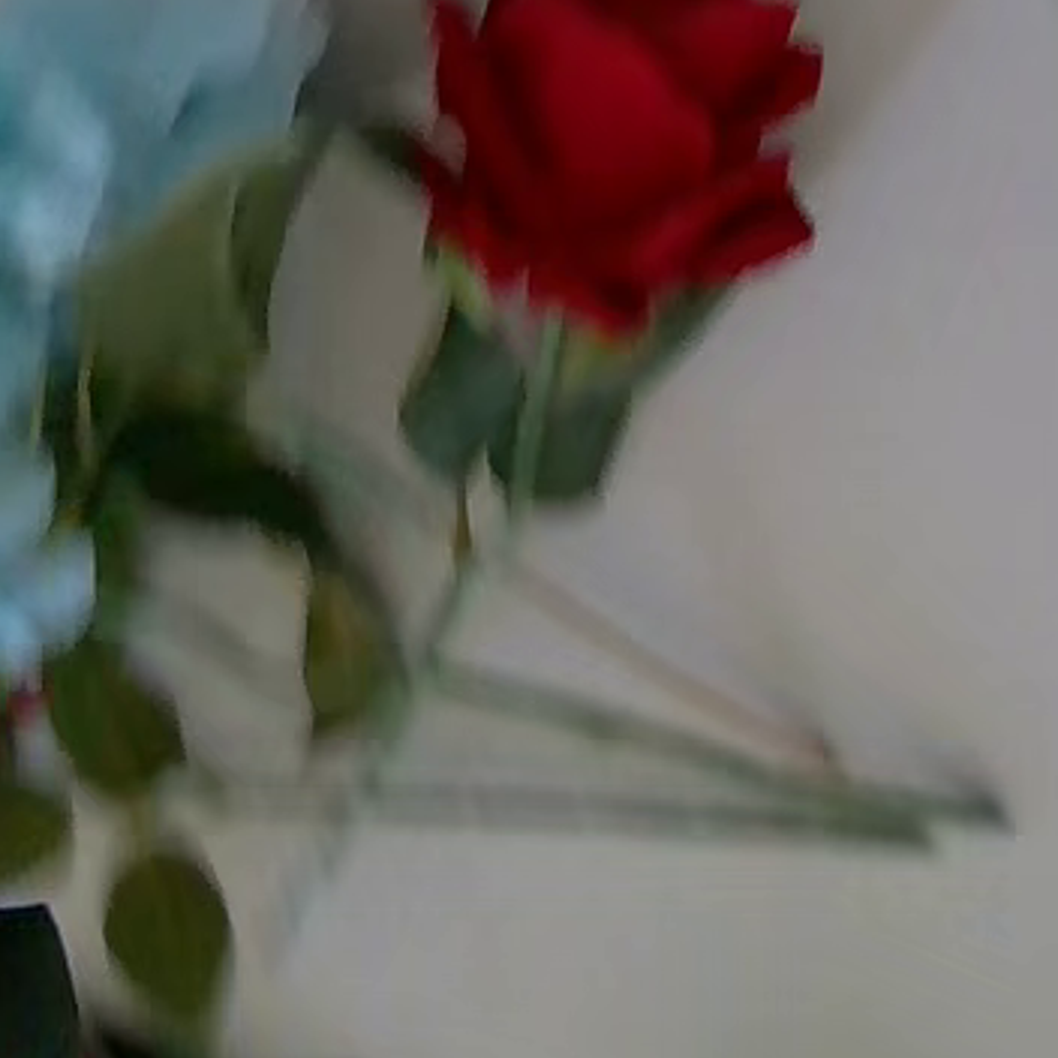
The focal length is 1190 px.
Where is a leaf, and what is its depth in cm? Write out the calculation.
Location: (163, 927)
Edge pixels: (168, 852), (168, 1014)
Size in pixels = 1014 - 852 = 162 px
True size ≈ 4.1 cm
Depth = focal length · true size / size in pixels = 1190 · 4.1 / 162 = 30.1 cm
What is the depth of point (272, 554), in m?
0.321
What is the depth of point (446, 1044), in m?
0.376
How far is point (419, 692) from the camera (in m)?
0.327
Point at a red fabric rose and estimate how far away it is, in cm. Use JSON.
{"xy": [611, 130], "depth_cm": 20.1}
